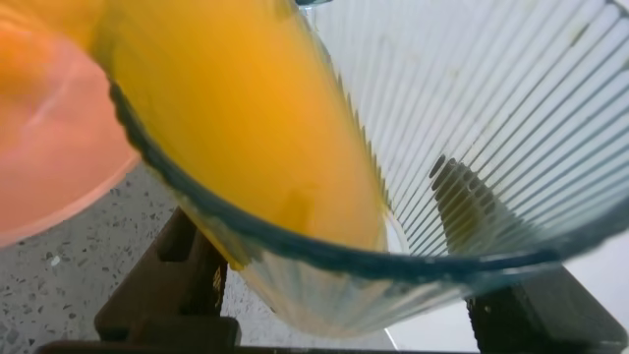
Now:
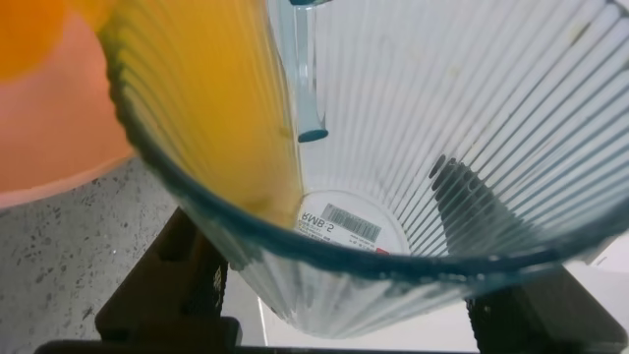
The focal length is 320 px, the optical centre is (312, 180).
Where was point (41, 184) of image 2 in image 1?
[21, 226]
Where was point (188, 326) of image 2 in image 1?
on the gripper
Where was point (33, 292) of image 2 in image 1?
hidden
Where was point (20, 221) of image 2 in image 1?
[98, 265]
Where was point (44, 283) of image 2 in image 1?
hidden
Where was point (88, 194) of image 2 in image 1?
[151, 229]
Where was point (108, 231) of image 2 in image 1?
hidden
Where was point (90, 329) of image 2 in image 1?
hidden
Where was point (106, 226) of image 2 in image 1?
hidden
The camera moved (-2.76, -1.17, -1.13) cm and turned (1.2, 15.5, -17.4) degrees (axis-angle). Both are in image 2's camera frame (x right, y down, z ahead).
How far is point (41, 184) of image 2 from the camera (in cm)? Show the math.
Same point in image 1: (21, 226)
Lens distortion: small
With the camera's turn undone = (21, 226) rotated by (-1.2, -15.5, 17.4) degrees = (-197, 111)
Disparity in x = -197 - 41 = -238 px
Pixels from centre = -197 - 312 = -509 px
Depth = (focal length * move right - pixels from centre * move ahead) / disparity = (320 * (-2.76) - (-509) * (-1.13)) / (-238) = (-883.2 - 575.17) / (-238) = -1458.37 / (-238) = 6.1 cm
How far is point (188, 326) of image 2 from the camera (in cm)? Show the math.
Same point in image 1: it moves with the camera, so can't triangulate
Estimated depth ~ 6.1 cm
